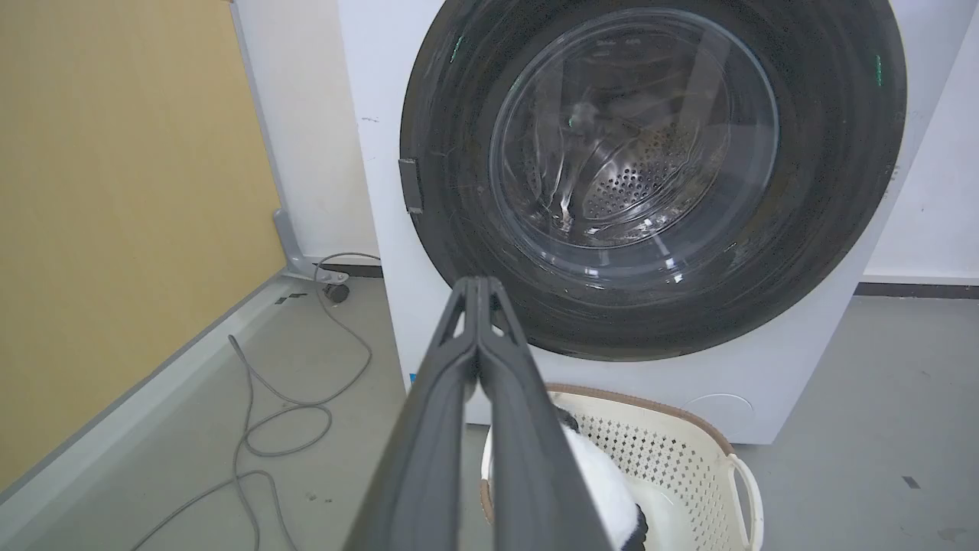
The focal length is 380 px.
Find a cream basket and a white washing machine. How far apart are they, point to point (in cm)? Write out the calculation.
Cream basket: at (671, 452), depth ~ 53.4 cm
White washing machine: at (640, 154), depth ~ 44.5 cm
Offset across the image ~ 41.3 cm
Depth offset = 53.4 - 44.5 = 8.9 cm
Total distance = sqrt(offset across the image**2 + depth offset**2) = sqrt(41.3**2 + 8.9**2) = 42.2 cm
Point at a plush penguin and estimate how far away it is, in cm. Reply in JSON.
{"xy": [620, 513], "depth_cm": 43.3}
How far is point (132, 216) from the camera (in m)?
0.680
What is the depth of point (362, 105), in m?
0.413
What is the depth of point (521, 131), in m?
0.434
